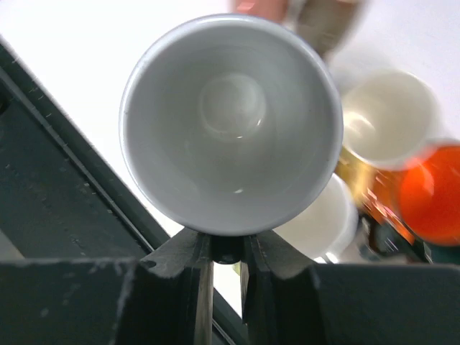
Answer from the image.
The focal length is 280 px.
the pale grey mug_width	65 mm
